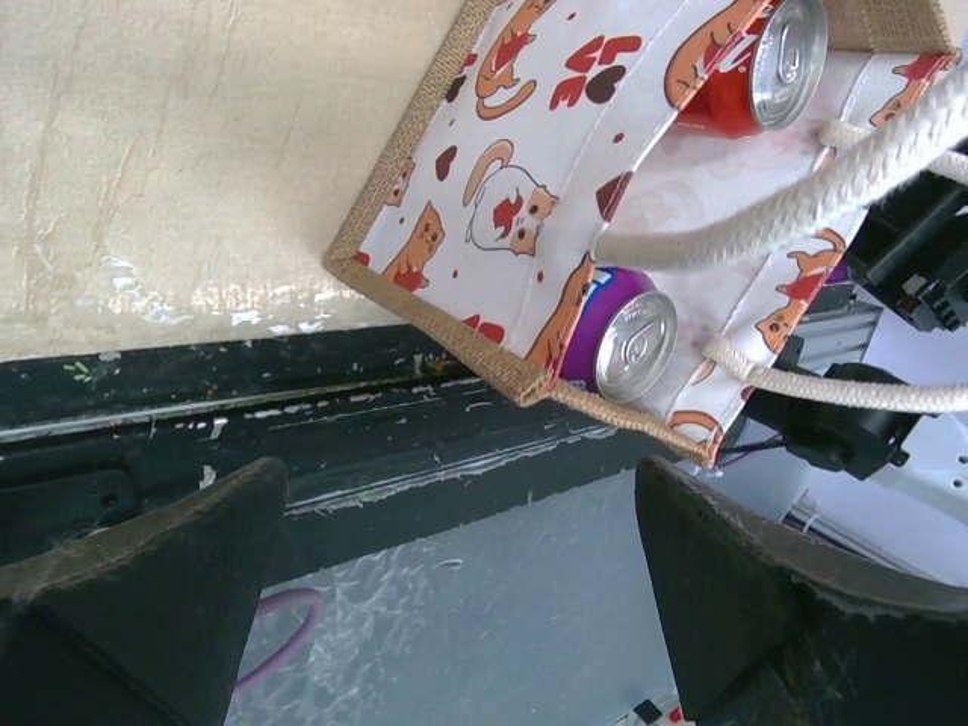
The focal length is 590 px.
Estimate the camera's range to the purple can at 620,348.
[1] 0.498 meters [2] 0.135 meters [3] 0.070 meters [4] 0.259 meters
4
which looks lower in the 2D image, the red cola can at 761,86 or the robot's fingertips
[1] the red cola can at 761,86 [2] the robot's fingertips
2
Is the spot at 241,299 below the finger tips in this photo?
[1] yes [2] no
2
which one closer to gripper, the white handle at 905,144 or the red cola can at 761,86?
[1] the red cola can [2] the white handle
2
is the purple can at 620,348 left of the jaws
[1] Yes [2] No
2
